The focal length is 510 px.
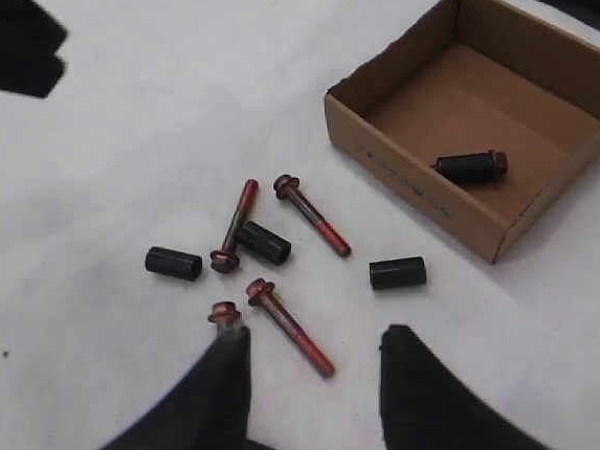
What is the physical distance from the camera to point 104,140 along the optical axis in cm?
42.9

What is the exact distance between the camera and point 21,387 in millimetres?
339

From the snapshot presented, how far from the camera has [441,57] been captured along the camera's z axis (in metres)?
0.42

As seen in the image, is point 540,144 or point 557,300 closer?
point 557,300

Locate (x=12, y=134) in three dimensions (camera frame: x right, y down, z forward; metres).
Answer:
(-0.246, -0.078, 0.444)

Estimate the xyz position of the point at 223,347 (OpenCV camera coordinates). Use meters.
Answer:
(-0.014, 0.023, 0.097)

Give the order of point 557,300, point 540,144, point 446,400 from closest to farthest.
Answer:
point 446,400 < point 557,300 < point 540,144

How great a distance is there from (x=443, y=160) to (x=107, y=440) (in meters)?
0.28

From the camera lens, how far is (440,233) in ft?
1.15

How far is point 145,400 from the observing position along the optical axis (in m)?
0.33

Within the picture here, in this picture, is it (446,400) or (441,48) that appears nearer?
(446,400)

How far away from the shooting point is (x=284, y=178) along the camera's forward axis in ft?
1.21

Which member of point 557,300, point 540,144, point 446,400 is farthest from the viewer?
point 540,144

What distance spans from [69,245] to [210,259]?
0.387 feet

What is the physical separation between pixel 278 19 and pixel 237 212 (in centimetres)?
21.4

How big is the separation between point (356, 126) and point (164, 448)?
300mm

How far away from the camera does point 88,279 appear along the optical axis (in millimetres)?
369

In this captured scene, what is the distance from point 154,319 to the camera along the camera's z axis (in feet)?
1.14

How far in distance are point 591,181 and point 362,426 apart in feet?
0.74

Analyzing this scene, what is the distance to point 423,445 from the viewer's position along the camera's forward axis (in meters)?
0.07

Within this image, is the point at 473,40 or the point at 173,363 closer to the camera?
the point at 173,363

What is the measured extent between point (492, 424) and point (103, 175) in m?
0.39

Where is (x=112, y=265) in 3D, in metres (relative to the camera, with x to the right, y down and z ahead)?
(-0.134, 0.029, 0.372)
